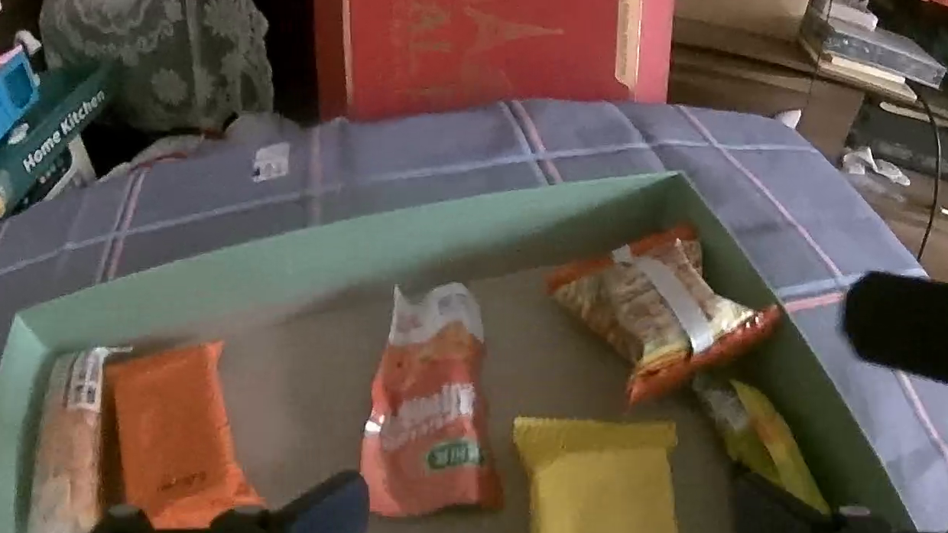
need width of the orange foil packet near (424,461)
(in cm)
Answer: Approximately 5.1 cm.
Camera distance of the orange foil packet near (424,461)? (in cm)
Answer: Approximately 23.1 cm.
